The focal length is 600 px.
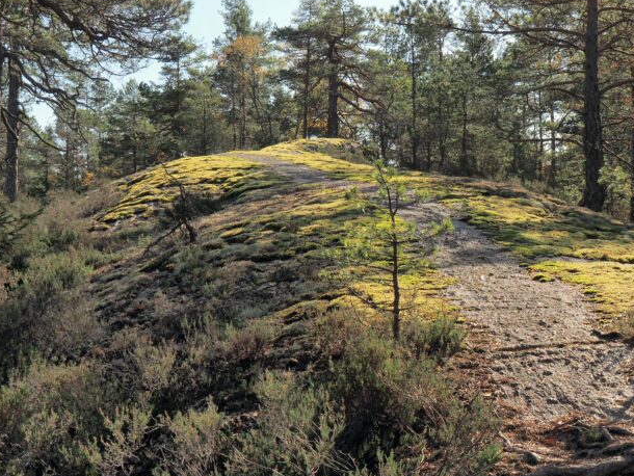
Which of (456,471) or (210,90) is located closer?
(456,471)

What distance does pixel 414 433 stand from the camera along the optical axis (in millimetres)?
4748

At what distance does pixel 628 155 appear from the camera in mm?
19441

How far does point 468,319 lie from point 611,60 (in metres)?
12.9

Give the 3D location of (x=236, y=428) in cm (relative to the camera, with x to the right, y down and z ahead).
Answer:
(-67, 162, 528)

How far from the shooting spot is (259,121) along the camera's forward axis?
136ft

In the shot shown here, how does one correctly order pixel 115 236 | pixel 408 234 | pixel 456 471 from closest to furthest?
pixel 456 471 < pixel 408 234 < pixel 115 236

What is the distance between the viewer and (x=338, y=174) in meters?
15.4

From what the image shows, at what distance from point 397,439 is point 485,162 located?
793 inches

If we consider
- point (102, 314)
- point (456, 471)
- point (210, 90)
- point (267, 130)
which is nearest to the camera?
point (456, 471)

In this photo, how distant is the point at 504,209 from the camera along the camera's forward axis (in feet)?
40.5

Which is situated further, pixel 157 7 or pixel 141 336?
pixel 157 7

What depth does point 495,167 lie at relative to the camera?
23.2 metres

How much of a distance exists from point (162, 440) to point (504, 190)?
1110 centimetres

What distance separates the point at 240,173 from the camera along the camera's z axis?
16.0 metres

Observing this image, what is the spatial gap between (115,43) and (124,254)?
4.99 meters

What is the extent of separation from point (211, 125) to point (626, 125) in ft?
74.2

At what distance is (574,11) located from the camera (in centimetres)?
1573

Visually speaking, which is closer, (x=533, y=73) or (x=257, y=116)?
(x=533, y=73)

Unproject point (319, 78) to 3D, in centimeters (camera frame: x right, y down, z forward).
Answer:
(20, -789, 2979)

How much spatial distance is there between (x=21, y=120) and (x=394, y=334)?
1048cm

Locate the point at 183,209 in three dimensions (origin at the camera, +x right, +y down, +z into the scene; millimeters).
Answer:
(-2314, -513, 10980)

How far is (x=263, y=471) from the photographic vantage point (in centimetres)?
460
